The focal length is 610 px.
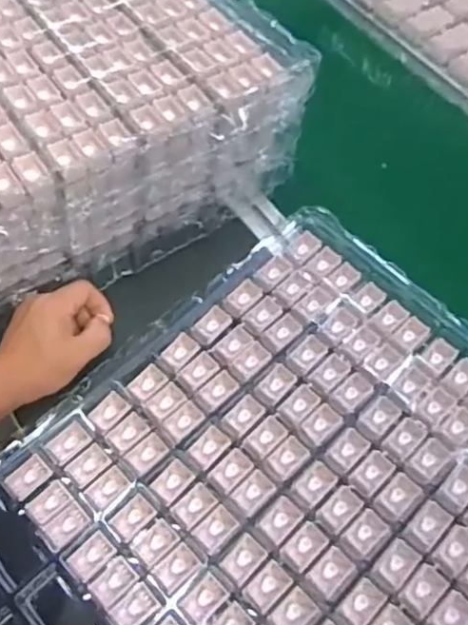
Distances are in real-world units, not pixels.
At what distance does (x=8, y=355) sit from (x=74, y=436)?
0.291 ft

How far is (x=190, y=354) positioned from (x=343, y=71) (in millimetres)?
538

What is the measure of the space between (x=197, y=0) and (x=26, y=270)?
324mm

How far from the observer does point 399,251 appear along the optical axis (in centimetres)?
90.5

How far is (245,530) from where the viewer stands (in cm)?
48.5

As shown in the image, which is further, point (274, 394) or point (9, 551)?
point (274, 394)

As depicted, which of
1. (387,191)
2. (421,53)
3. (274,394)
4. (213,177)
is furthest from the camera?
(387,191)

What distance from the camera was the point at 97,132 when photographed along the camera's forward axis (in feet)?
1.642

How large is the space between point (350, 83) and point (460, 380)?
48.8 centimetres

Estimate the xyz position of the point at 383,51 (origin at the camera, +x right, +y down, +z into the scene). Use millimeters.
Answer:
(186, -338, 840)

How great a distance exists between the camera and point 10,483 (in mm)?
469

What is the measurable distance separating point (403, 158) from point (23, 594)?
71.9cm

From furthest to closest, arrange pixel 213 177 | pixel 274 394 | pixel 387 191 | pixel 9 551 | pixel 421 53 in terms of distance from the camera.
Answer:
pixel 387 191 → pixel 421 53 → pixel 213 177 → pixel 274 394 → pixel 9 551

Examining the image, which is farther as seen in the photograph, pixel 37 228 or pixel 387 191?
pixel 387 191

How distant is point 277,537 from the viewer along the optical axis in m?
0.491

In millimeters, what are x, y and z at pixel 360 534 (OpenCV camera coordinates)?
(94, 174, 504)

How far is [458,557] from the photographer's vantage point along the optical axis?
1.661 ft

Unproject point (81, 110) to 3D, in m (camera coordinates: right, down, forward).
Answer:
(-0.134, -0.174, 0.514)

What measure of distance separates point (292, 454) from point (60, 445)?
19.3 centimetres

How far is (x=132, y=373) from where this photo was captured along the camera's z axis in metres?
0.528

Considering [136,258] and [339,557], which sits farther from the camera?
[136,258]

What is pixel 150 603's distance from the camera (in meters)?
0.451

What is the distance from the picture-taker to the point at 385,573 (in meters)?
0.492
